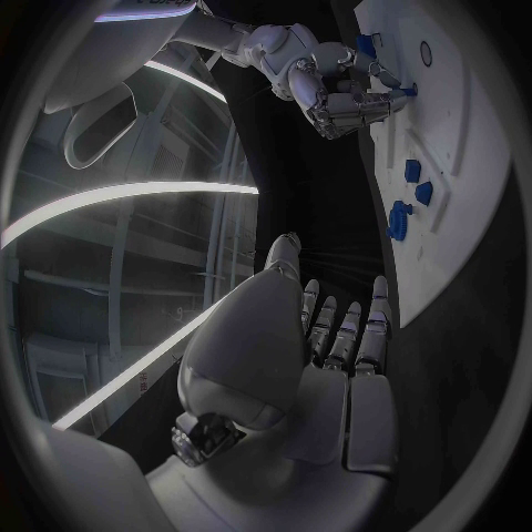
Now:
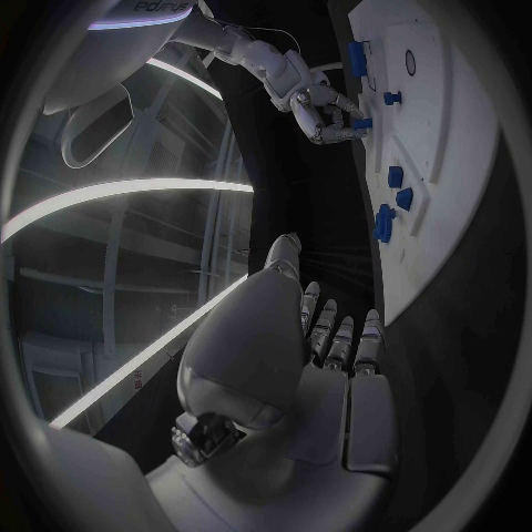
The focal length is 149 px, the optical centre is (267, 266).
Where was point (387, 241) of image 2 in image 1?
[402, 238]
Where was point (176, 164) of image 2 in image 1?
[181, 167]
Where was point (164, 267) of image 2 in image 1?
[170, 270]
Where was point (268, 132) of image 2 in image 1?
[273, 133]
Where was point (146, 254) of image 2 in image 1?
[152, 257]
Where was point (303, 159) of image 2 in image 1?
[308, 159]
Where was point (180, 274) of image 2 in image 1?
[185, 276]
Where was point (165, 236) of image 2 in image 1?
[171, 239]
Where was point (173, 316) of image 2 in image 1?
[179, 318]
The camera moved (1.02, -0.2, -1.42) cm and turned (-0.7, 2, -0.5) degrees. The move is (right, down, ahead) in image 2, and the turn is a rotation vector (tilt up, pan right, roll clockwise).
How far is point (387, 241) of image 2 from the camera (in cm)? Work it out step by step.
In image 1: (402, 238)
Lens distortion: too large to triangulate
Depth ≈ 21.0 cm
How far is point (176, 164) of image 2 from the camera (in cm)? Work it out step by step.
In image 1: (181, 167)
Lens distortion: too large to triangulate
Depth ≈ 198.5 cm
